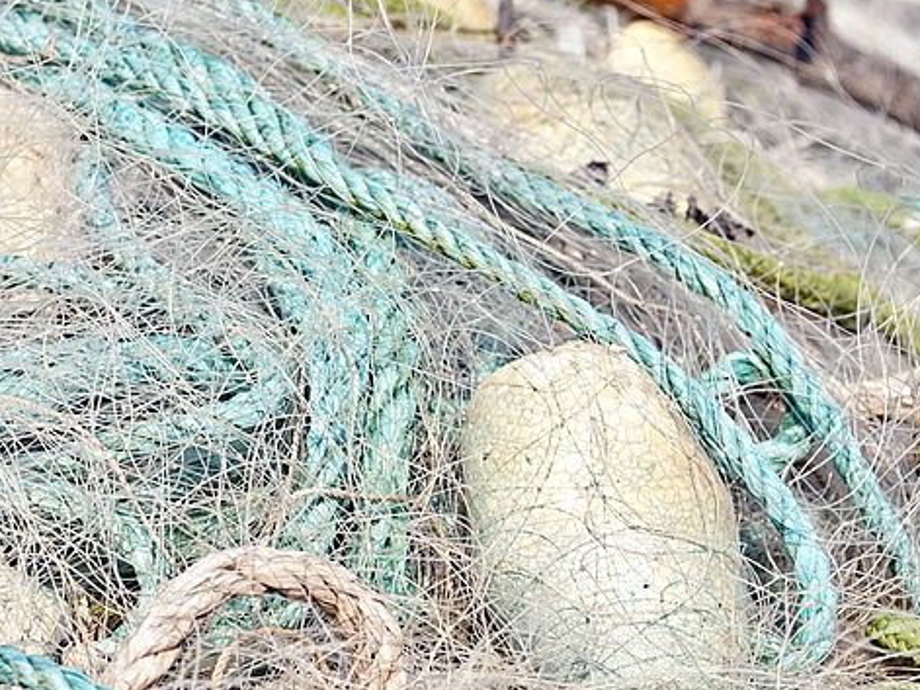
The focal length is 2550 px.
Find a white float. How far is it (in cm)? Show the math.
Position in the image: (602, 522)
Endpoints: (516, 362), (688, 687)
Span in pixels = √((688 − 516)² + (687 − 362)²) = 368 px
True span ≈ 13.5 cm
Depth = focal length × true span ÷ span in pixels = 2550 × 13.5 ÷ 368 = 93.5 cm
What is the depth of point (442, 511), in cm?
97.0
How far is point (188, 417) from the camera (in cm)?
94.5
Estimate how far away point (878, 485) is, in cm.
98.1
